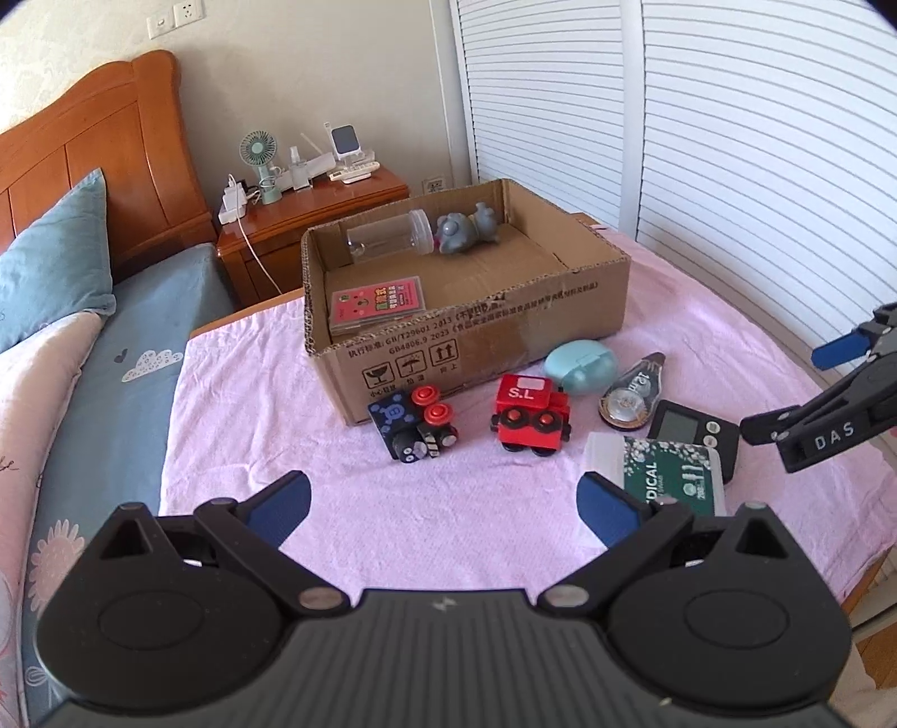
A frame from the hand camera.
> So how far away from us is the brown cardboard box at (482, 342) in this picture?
29.9 cm
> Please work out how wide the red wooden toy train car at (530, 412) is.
5.1 cm
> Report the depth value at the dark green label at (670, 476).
20.0 cm
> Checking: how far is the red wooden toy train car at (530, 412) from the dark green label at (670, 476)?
10.1 cm
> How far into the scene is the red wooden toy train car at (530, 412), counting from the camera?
26.9 cm
